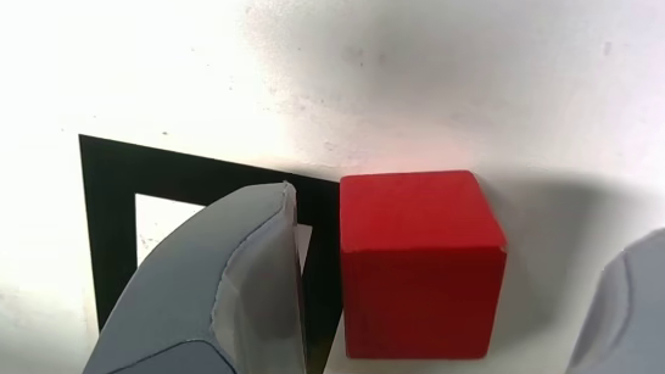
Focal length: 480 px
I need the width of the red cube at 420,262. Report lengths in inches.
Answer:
1.5 in.
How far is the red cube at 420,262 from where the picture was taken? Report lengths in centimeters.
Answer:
11.0 cm.
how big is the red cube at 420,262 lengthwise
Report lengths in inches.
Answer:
2.1 in.
